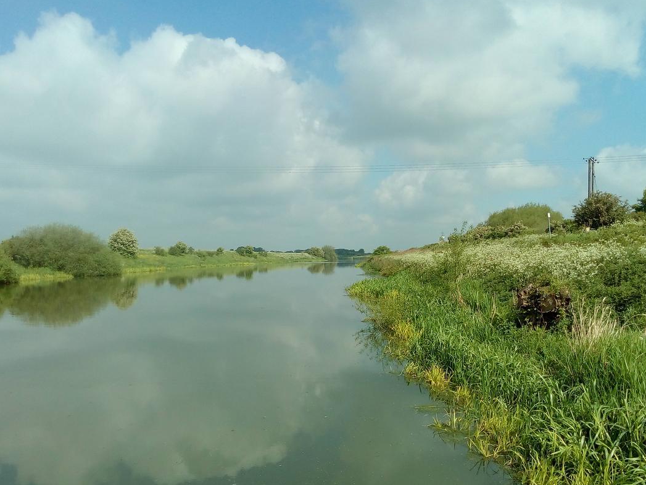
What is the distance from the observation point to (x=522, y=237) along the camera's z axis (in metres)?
25.8

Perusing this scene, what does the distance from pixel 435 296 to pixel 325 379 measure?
6.04m

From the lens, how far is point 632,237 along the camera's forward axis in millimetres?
15049

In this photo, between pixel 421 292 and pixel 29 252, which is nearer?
pixel 421 292

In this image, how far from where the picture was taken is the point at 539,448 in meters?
4.28

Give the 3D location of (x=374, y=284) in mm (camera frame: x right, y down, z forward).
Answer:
(2298, 1900, 19549)

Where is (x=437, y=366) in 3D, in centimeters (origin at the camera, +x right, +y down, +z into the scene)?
(198, 213, 747)

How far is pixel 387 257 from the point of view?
4792cm

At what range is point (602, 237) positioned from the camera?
17195 mm

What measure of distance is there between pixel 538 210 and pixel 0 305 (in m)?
43.2

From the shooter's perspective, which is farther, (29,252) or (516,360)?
(29,252)

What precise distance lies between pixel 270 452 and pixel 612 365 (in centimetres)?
398

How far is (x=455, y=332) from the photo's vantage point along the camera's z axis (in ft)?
26.9

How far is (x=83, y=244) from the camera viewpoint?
1571 inches

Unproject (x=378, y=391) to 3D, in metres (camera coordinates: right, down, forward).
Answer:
(0.89, 2.38, 6.95)

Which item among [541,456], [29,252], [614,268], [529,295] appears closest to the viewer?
[541,456]

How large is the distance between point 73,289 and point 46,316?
12344mm

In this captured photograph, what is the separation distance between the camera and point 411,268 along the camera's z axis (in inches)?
906

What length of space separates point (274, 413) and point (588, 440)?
382 cm

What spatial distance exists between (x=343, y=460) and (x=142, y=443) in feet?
7.82

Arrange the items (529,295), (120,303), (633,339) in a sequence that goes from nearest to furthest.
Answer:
(633,339)
(529,295)
(120,303)

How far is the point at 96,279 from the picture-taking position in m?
38.3

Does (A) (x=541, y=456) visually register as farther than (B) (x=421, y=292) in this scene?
No
